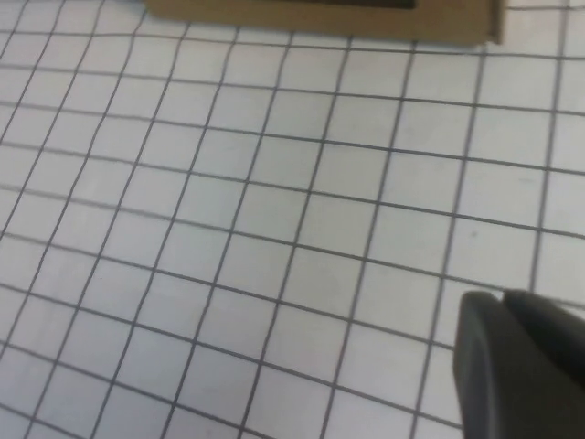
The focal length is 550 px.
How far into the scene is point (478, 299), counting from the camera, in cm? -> I'd say 10.9 centimeters.
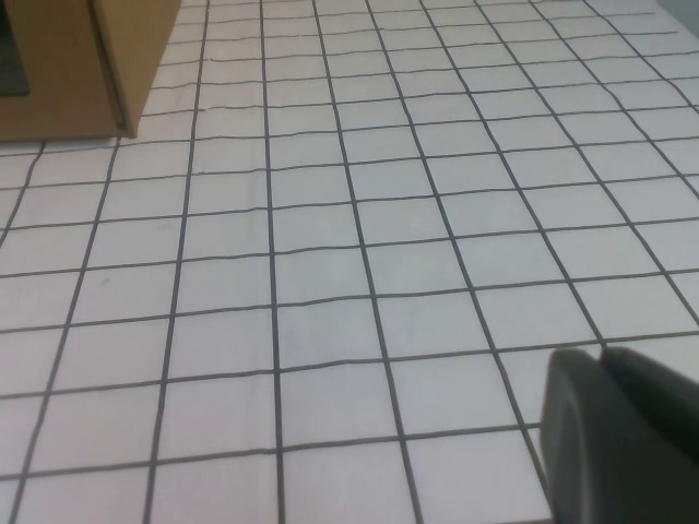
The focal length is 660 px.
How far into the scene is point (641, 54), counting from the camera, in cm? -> I'd say 50.1 centimeters.
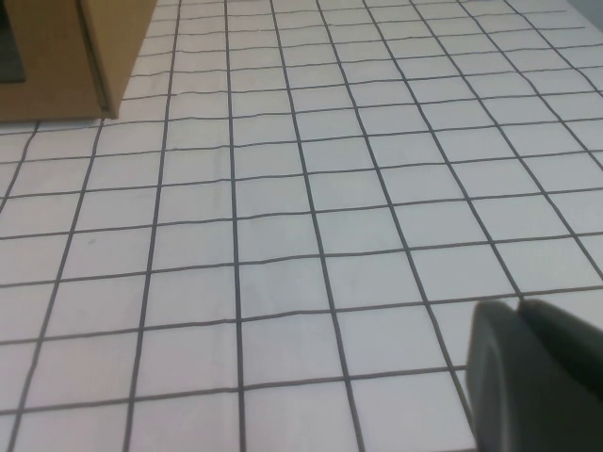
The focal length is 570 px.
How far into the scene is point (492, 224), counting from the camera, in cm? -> I'd say 33.4 centimeters.
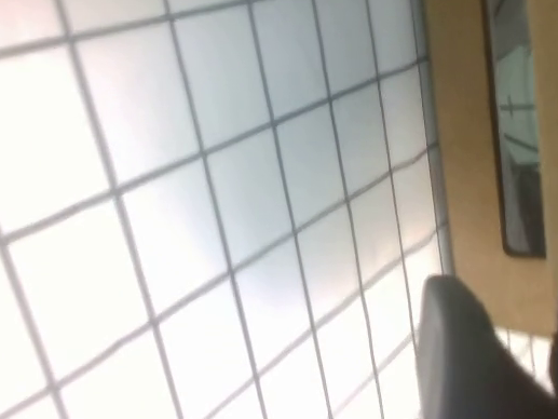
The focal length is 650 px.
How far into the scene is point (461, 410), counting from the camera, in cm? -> I'd say 7.1 centimeters.
